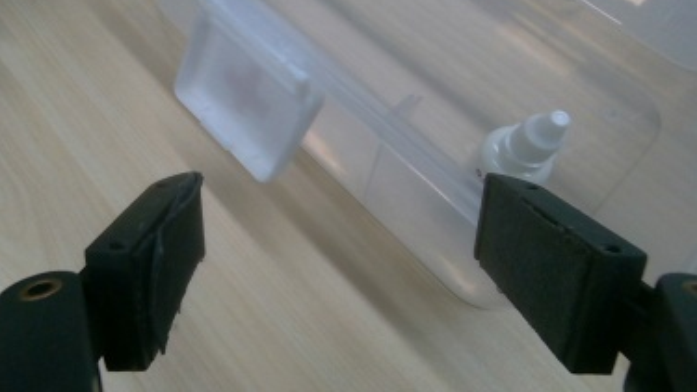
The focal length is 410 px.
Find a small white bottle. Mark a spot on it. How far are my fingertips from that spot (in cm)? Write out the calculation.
Where the fingertips would meet: at (334, 192), depth ≈ 11.2 cm
Small white bottle: at (521, 147), depth ≈ 15.8 cm
Ahead = object depth − fingertip depth = 15.8 − 11.2 = 4.6 cm
Right of the fingertips ≈ 7.7 cm
Down from the fingertips ≈ -1.5 cm
Straight-line distance = √(ahead² + right² + down²) = √(4.6² + 7.7² + (-1.5)²) = 9.1 cm
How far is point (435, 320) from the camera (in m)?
0.202
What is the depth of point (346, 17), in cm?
27.2
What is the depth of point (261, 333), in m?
0.202
